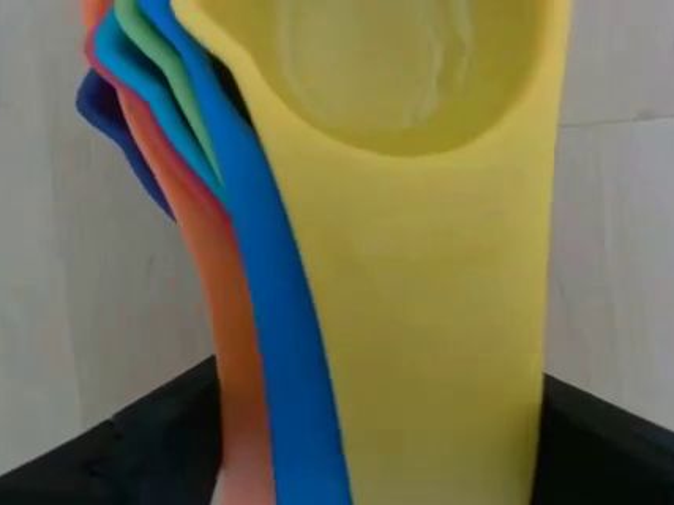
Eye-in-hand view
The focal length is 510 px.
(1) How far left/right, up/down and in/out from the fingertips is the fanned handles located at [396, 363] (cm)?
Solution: 0.4 centimeters right / 1.6 centimeters up / 2.6 centimeters back
